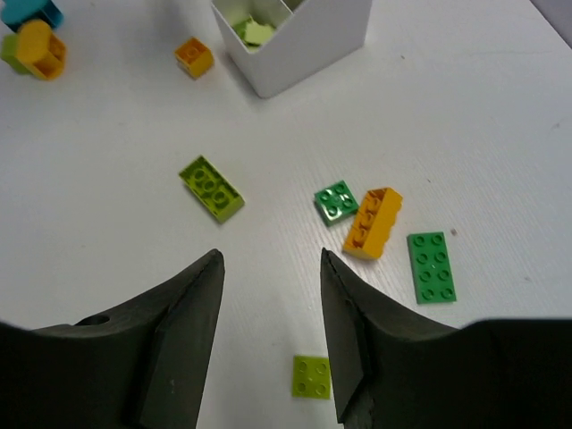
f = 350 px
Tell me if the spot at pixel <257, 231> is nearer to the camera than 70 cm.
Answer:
yep
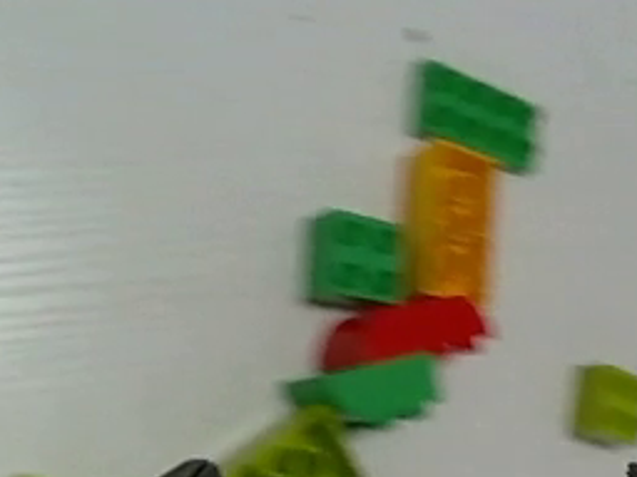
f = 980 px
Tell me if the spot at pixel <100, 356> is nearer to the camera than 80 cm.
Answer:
yep
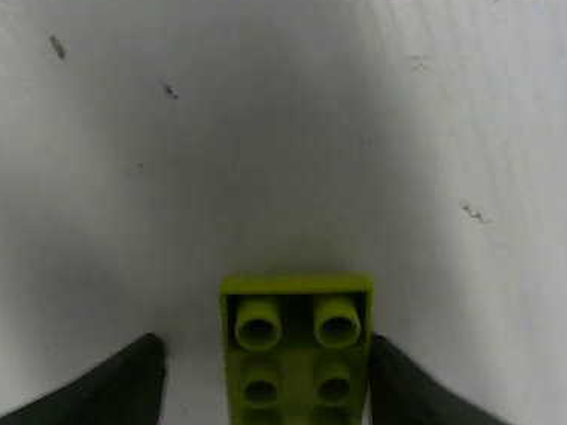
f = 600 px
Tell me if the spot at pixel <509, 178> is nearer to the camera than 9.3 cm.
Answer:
nope
